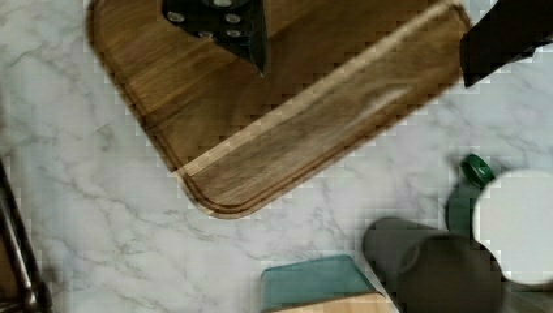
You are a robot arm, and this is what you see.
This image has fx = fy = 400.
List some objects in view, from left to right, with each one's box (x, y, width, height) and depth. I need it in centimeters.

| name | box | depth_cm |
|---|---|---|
| wooden cutting board | [87, 0, 383, 218] | 47.2 |
| green container | [261, 256, 115, 56] | 40.9 |
| dark gray cup | [364, 218, 139, 95] | 44.1 |
| green container | [446, 154, 50, 85] | 46.5 |
| white round lid | [473, 170, 80, 114] | 41.1 |

